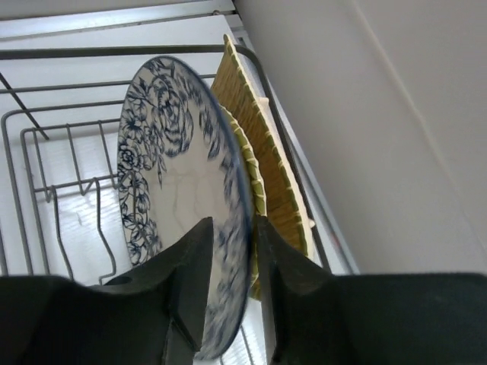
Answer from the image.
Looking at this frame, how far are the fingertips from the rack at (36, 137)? 27.3 centimetres
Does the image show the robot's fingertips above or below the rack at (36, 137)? below
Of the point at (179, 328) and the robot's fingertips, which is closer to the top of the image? the robot's fingertips
